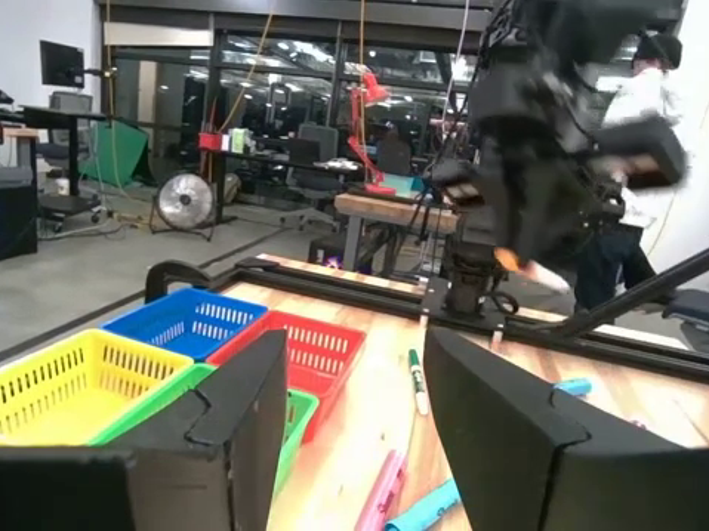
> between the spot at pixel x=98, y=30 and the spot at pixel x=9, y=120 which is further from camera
spot at pixel x=98, y=30
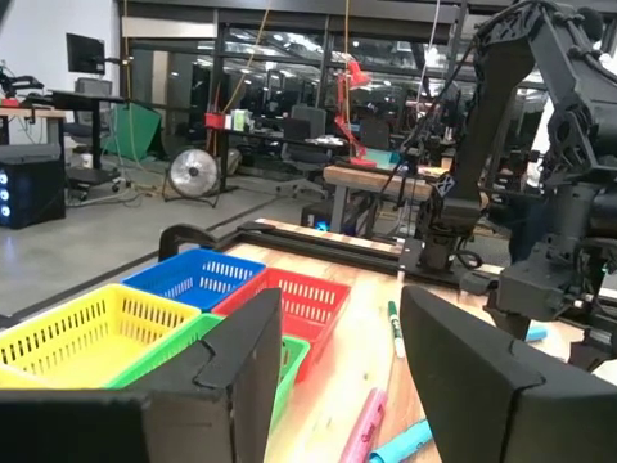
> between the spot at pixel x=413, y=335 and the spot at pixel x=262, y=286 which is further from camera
spot at pixel x=262, y=286
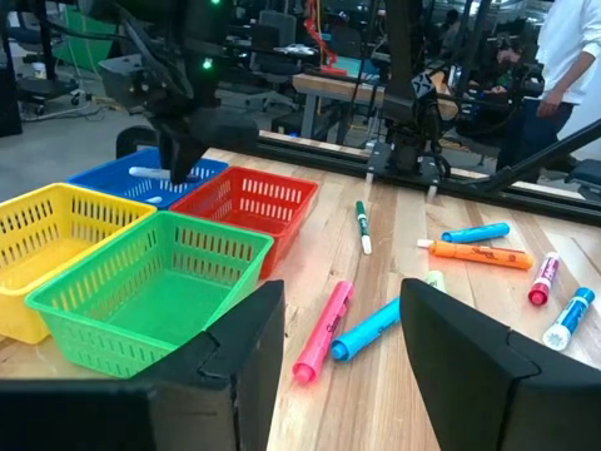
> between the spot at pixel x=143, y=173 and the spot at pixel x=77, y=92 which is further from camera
spot at pixel x=77, y=92
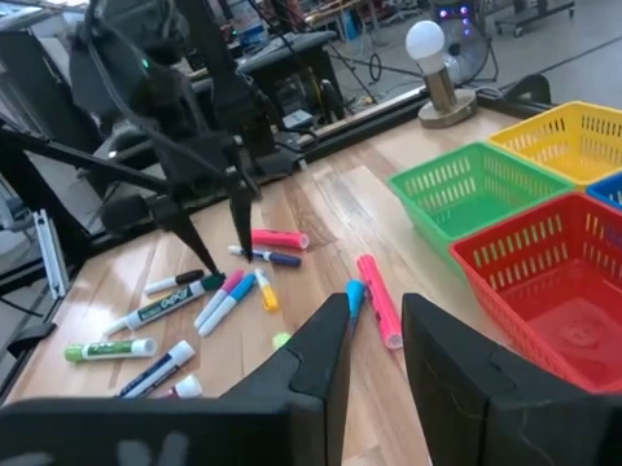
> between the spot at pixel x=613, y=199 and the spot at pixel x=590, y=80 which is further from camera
spot at pixel x=590, y=80
